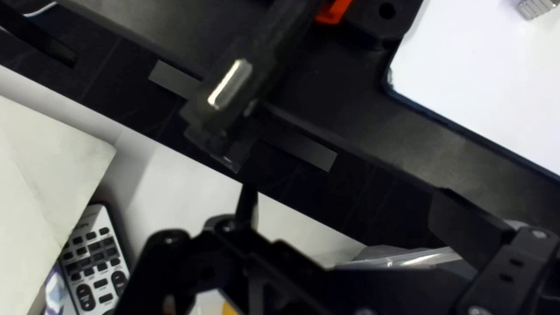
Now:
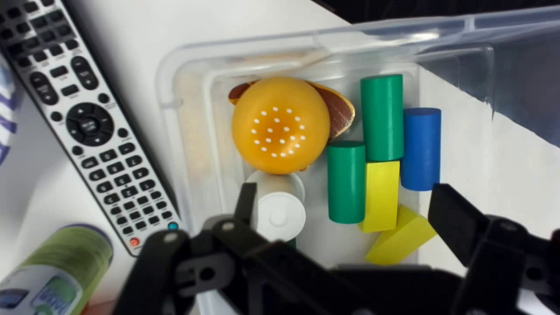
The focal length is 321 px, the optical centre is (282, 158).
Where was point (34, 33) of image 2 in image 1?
[88, 254]
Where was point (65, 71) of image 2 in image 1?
[106, 282]
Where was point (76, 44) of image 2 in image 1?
[118, 262]
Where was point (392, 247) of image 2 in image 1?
out of view
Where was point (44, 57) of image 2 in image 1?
[92, 272]
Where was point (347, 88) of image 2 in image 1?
hidden
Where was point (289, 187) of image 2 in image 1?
out of view
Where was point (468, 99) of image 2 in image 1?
hidden
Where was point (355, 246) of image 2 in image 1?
out of view
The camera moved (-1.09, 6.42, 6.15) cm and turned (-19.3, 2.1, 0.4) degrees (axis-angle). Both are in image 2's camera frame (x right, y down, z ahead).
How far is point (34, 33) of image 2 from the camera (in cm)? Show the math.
In image 1: (88, 254)
Lens distortion: small
With the camera's turn undone = (88, 254) rotated by (19.3, -2.1, -0.4) degrees = (81, 145)
Shift in y = 145 - 33 = 112 px
Pixels from centre = 145 - 158 = -13 px
Depth = (focal length * move down - pixels from centre * move ahead) / shift = (321 * 6.42 - (-13) * 6.15) / 112 = (2060.82 - (-79.95)) / 112 = 2140.77 / 112 = 19.1 cm
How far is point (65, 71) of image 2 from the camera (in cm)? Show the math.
In image 1: (106, 282)
Lens distortion: small
With the camera's turn undone = (106, 282) rotated by (19.3, -2.1, -0.4) degrees = (104, 171)
Shift in y = 171 - 71 = 100 px
Pixels from centre = 171 - 158 = 13 px
Depth = (focal length * move down - pixels from centre * move ahead) / shift = (321 * 6.42 - 13 * 6.15) / 100 = (2060.82 - 79.95) / 100 = 1980.87 / 100 = 19.8 cm
